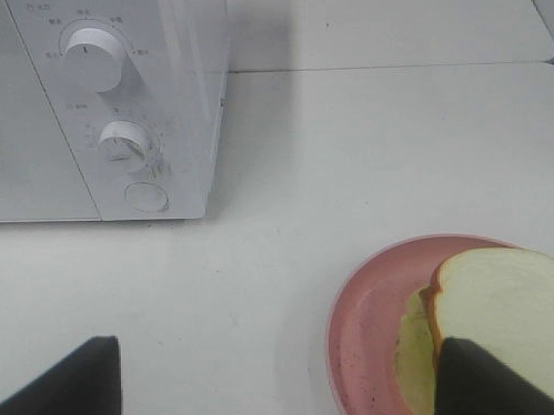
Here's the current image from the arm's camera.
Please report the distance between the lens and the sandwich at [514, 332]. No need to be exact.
365 millimeters
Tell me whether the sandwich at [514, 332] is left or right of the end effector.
right
